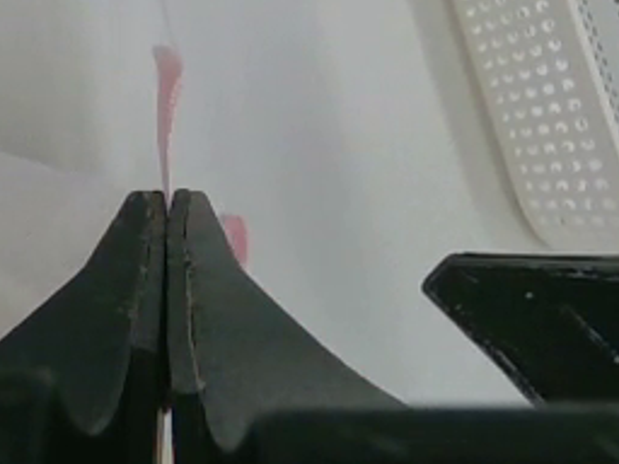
1. Between point (x=129, y=262) and point (x=119, y=122), what's the distance? (Unit: m) Tell me briefly.
The distance is about 0.297m.
2. Point (x=579, y=180) is how far from the camera? (Unit: m) Tell me briefly.
I'd say 0.561m.
3. Q: distance between point (x=603, y=269) and point (x=574, y=399)? (Unit: m) Tell me briefly.
Looks like 0.230m.
4. Verify: point (x=129, y=262) has smaller depth from the camera than point (x=574, y=399).
No
5. Estimate depth: point (x=603, y=269). (Unit: m) Tell me briefly.
0.257m or so.
6. What's the depth to point (x=470, y=64)? (Unit: m) Tell me briefly.
0.603m.
7. Let me know how far beyond point (x=455, y=308) point (x=119, y=122) sits along the viewing direction. (Unit: m) Tell me briefly.
Looks like 0.124m.
